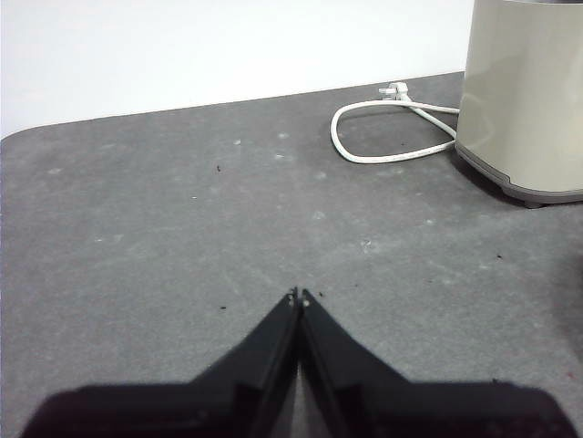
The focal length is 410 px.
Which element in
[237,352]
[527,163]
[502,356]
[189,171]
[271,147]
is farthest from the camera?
[271,147]

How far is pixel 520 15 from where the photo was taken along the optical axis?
32.3 cm

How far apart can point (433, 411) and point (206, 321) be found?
0.261 m

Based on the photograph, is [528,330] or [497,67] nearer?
[528,330]

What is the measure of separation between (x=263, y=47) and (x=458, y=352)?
0.618m

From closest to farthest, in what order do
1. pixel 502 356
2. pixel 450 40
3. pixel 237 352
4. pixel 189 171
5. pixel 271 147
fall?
pixel 237 352 → pixel 502 356 → pixel 189 171 → pixel 271 147 → pixel 450 40

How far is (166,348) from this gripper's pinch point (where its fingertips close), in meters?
0.181

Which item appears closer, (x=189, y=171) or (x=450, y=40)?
(x=189, y=171)

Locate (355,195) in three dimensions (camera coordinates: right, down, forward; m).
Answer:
(0.060, -0.025, 0.431)

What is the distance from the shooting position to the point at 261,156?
21.09 inches

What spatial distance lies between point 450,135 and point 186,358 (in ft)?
1.423

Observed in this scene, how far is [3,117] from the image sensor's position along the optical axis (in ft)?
2.264

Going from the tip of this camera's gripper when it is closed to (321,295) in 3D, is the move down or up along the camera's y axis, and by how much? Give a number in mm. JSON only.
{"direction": "down", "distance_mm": 30}

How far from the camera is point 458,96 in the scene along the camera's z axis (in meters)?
0.680

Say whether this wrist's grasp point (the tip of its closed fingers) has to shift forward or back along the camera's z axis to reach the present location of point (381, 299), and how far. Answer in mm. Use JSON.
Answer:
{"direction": "forward", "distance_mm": 169}

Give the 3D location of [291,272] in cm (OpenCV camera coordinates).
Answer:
(-0.5, 4.3, 33.5)

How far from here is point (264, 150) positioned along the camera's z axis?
55.3 centimetres

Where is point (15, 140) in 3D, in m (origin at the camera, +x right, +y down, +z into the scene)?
(-0.449, -0.125, 0.659)

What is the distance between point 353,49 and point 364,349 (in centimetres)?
74.7

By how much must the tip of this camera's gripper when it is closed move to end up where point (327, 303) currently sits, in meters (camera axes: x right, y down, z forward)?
(0.021, 0.034, 0.169)

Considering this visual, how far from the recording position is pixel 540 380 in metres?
0.238

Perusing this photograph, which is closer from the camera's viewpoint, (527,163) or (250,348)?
(250,348)

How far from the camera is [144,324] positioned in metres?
0.298

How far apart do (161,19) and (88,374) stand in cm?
58.6

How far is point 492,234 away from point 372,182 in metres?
0.139

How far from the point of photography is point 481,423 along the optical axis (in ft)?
0.171

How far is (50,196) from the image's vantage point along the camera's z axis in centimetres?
48.2
